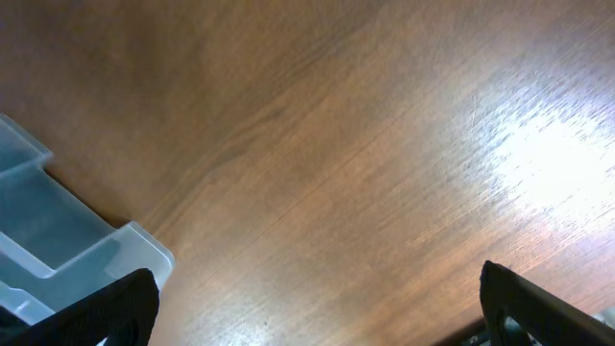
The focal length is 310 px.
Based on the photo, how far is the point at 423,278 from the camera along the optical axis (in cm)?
32.8

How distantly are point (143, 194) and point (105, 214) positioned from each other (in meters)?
0.056

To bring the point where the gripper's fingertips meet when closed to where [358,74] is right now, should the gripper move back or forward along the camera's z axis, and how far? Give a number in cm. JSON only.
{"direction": "forward", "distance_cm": 16.6}

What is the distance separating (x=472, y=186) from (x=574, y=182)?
0.087 metres

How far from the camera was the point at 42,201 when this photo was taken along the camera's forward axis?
301 millimetres

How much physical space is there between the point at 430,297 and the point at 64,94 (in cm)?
42.2

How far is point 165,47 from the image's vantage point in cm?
26.7

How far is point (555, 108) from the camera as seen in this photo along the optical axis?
256 mm

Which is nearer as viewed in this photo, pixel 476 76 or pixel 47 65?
pixel 476 76

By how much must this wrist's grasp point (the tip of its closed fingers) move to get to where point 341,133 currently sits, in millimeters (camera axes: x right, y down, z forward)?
(33, -69, 185)

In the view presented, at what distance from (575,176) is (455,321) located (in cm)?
19.2

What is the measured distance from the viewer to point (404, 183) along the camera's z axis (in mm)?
292

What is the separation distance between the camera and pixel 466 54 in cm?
24.8

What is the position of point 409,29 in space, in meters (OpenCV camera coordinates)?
(0.083, -0.113, 0.245)

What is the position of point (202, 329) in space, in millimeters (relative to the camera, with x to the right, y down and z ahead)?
(-128, 196, 386)

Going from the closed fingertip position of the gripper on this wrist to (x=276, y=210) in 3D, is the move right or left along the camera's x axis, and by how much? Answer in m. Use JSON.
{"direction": "left", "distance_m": 0.028}

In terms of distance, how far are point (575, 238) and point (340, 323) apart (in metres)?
0.253

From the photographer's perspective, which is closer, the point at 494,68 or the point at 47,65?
the point at 494,68

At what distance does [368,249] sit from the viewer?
1.054 ft

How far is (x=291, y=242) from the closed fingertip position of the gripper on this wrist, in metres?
0.236

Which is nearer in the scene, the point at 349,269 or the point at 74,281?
the point at 74,281

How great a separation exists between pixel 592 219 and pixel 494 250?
0.290 ft

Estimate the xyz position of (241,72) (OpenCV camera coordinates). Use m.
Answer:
(-0.054, -0.086, 0.269)

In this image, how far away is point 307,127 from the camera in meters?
0.281

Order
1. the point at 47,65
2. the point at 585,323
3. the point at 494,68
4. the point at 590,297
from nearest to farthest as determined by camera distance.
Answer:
the point at 585,323
the point at 494,68
the point at 47,65
the point at 590,297

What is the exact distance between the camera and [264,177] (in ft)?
0.993

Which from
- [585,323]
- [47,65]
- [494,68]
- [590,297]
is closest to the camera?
[585,323]
